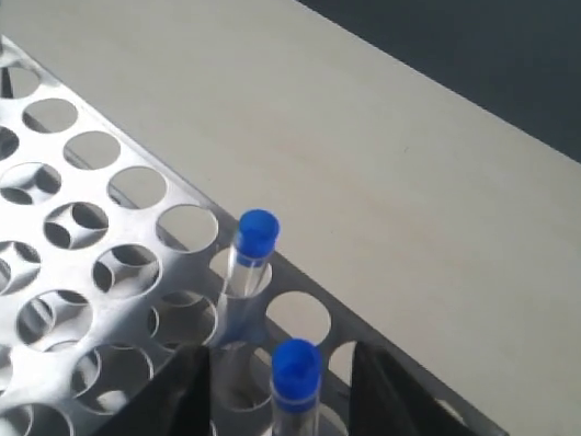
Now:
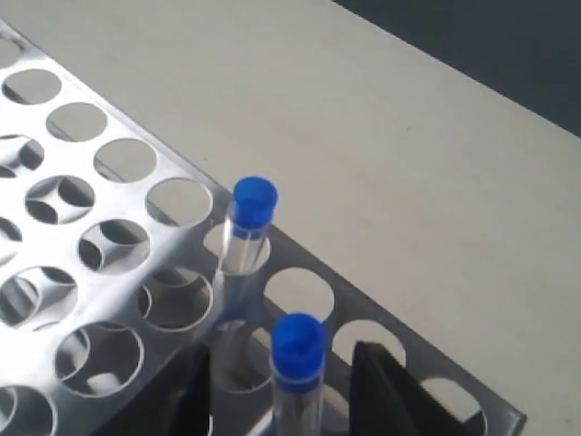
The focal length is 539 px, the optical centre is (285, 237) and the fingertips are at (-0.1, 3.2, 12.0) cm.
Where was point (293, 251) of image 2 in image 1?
[293, 275]
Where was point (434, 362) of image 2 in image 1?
[424, 382]
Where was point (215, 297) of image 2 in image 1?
[219, 318]
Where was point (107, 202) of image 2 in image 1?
[120, 227]
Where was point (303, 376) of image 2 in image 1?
[300, 398]
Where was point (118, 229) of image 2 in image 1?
[130, 253]
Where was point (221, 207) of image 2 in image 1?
[226, 233]
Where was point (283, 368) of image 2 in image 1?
[282, 390]
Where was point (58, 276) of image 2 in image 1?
[73, 298]
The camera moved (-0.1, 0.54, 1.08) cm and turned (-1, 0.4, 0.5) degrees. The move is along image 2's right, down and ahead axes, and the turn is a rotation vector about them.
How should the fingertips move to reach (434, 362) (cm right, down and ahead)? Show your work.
In image 1: (424, 382)
Lens distortion: small, but the parallax is too slight for a reliable depth
Estimated depth ≈ 15.5 cm
Right of the camera = (x - centre x) × depth / focal length = (434 - 285) × 15.5 / 539 = 4.3 cm
Down from the camera = (y - centre y) × depth / focal length = (362 - 237) × 15.5 / 539 = 3.6 cm
Offset = (right, down, depth) - fingertips = (4.3, 3.6, 15.5) - (-0.1, 3.2, 12.0) = (4.4, 0.4, 3.5) cm
Between the fingers? no
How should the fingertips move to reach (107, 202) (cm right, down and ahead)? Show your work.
In image 1: (120, 227)
Lens distortion: small
Without the rotation = (120, 227) rotated by (1, -0.4, -0.5) degrees = (116, 219)
Parallax in y = 219 - 202 = 17 px
Pixels from centre = 219 - 237 = -18 px
Depth = (focal length × move down - pixels from centre × move ahead) / parallax = (539 × 0.54 - (-18) × 1.08) / 17 = (291.06 - (-19.44)) / 17 = 310.5 / 17 = 18.3 cm
Right of the camera = (x - centre x) × depth / focal length = (107 - 285) × 18.3 / 539 = -6.0 cm
Down from the camera = (y - centre y) × depth / focal length = (202 - 237) × 18.3 / 539 = -1.2 cm
Offset = (right, down, depth) - fingertips = (-6.0, -1.2, 18.3) - (-0.1, 3.2, 12.0) = (-5.9, -4.4, 6.3) cm
Between the fingers? no
